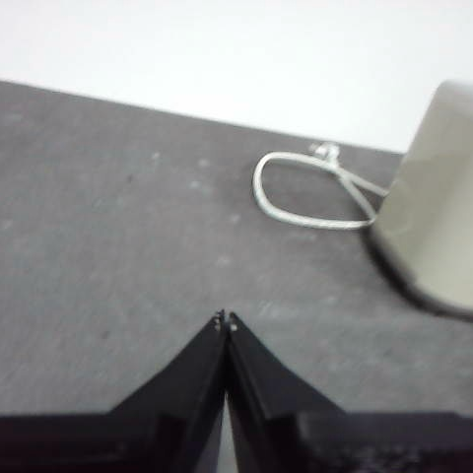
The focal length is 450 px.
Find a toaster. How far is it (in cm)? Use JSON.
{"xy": [464, 207], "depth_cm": 36.5}
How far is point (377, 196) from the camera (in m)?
0.636
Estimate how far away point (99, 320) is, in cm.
31.8
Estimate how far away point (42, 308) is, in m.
0.315
